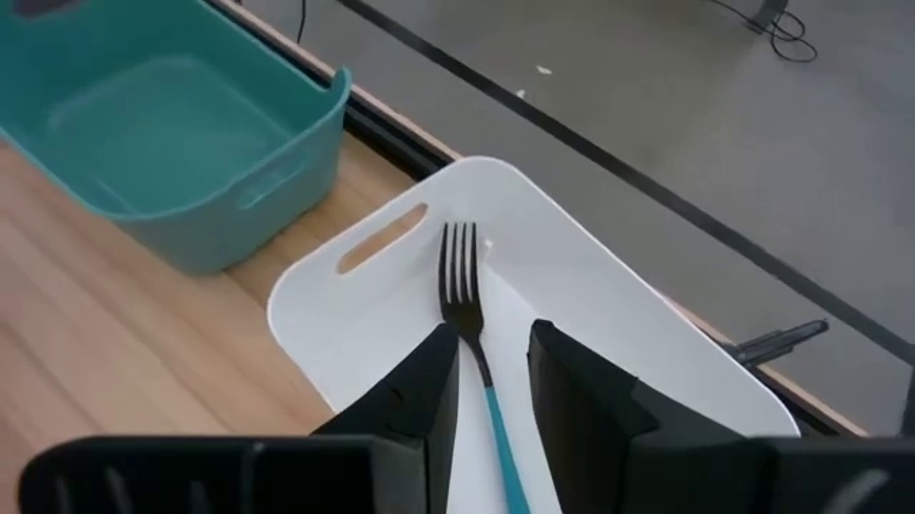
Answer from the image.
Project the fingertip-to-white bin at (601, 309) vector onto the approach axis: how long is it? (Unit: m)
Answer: 0.117 m
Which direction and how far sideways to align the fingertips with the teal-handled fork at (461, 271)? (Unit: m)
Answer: Left 0.006 m
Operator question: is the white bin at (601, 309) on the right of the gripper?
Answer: Yes
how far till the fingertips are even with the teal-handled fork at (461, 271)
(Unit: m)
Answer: 0.157 m
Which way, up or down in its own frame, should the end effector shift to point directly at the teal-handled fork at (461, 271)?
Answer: Down
